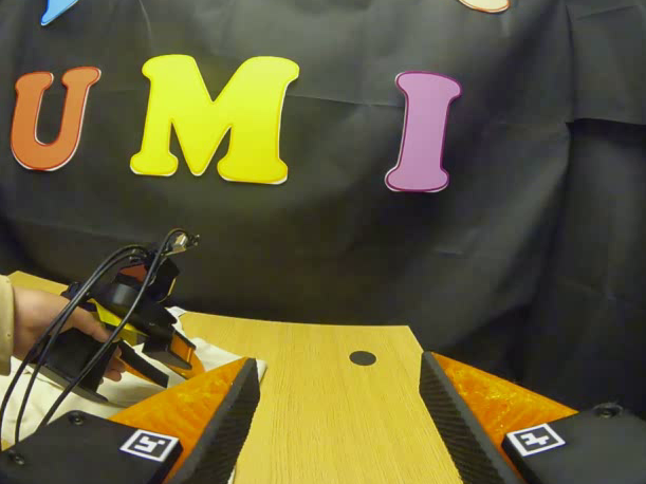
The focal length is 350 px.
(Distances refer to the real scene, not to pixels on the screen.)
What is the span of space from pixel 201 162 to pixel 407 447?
28.44 inches

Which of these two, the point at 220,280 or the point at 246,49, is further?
the point at 220,280

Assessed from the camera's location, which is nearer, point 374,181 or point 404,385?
point 404,385

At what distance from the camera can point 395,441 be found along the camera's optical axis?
419 mm

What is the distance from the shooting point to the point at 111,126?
0.634 meters

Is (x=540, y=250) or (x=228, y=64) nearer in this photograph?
(x=228, y=64)

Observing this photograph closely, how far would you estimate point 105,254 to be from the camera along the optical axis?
724 mm

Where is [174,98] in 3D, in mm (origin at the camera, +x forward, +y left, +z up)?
(640, 336, 350)

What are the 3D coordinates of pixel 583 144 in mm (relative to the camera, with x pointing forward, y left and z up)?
(626, -646, 256)

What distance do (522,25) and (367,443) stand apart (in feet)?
3.618

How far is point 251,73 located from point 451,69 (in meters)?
0.468

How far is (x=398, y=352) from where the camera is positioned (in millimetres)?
679

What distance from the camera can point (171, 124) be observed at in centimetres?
65.8

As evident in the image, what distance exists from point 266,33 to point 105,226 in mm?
644

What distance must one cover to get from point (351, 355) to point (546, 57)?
968mm

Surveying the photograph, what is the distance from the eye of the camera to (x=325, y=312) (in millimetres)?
823

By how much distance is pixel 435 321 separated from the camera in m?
0.843

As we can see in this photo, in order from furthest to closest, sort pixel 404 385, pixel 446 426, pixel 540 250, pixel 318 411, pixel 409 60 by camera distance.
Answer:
1. pixel 540 250
2. pixel 409 60
3. pixel 404 385
4. pixel 318 411
5. pixel 446 426

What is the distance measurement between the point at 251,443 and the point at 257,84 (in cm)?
75.8

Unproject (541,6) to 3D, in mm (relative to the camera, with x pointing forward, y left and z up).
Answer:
(579, -622, 738)

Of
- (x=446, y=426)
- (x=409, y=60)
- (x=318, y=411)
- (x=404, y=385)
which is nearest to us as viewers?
(x=446, y=426)

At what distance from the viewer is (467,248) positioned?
785 millimetres

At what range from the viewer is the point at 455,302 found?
826mm
